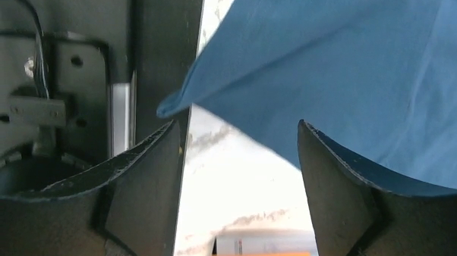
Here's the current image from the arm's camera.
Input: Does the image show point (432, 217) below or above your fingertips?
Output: Below.
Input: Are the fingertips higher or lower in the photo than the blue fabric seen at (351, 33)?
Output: Lower.
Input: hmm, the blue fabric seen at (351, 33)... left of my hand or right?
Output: Right.
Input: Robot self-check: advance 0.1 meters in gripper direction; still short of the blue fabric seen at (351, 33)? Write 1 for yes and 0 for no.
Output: 0
